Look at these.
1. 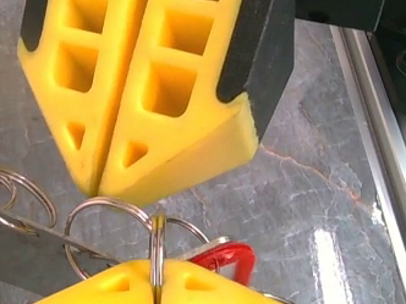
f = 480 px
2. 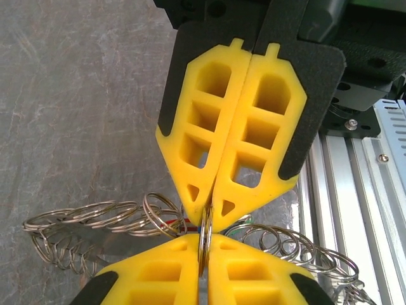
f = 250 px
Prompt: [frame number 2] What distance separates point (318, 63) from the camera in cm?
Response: 7.0cm.

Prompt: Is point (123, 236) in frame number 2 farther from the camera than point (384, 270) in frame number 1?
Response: No.

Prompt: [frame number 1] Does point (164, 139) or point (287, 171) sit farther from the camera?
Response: Point (287, 171).

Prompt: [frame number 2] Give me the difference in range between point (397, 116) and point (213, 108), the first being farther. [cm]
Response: 23.3cm.

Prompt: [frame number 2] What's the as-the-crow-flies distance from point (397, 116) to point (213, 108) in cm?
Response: 34.1cm.

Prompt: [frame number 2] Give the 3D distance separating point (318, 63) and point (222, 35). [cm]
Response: 3.0cm.

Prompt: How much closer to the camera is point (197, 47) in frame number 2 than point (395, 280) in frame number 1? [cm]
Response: 21.7cm.

